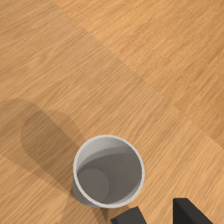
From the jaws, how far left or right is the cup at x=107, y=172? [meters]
Right by 0.022m
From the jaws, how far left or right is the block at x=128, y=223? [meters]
Right by 0.046m
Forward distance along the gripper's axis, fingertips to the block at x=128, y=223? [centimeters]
19.3cm
